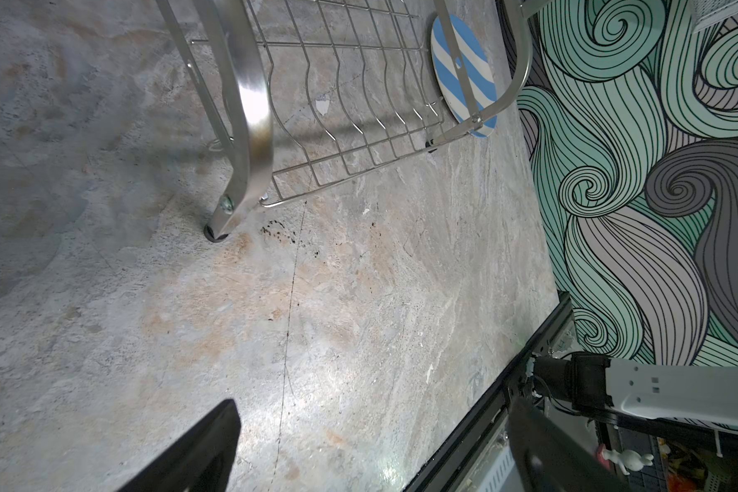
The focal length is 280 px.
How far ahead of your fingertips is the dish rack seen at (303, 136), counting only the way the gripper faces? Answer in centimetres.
23.2 centimetres
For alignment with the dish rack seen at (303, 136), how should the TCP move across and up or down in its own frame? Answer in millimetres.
left: 66 millimetres / up: 57 millimetres
